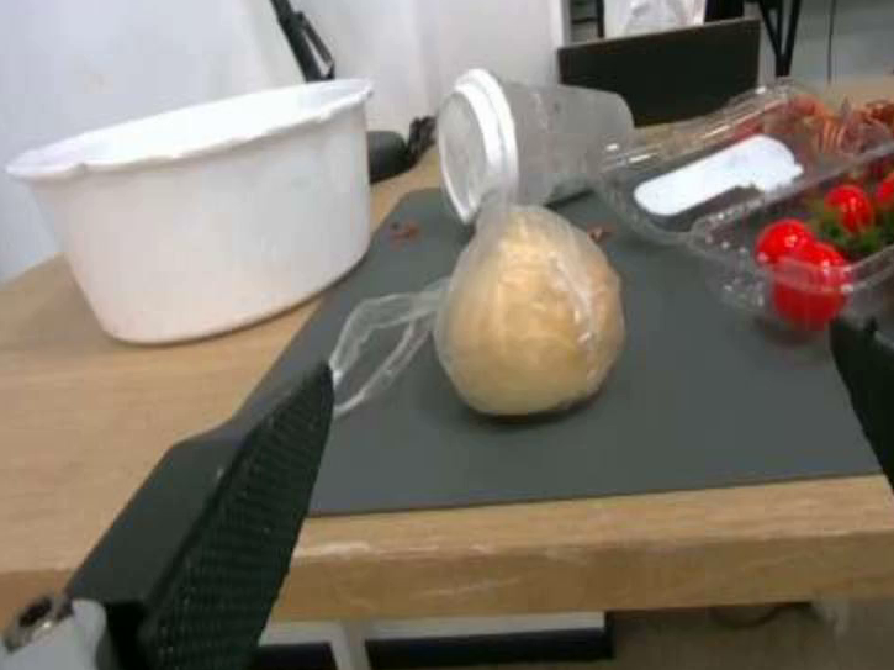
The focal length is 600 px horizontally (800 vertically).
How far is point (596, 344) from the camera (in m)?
0.244
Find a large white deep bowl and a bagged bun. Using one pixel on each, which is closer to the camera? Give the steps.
Large white deep bowl: pixel (201, 219), depth ≈ 34.1 cm
Bagged bun: pixel (529, 327), depth ≈ 23.6 cm
Comparison: 23.6 < 34.1
Closer to the camera: bagged bun
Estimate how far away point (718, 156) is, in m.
0.420
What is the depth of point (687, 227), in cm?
36.4
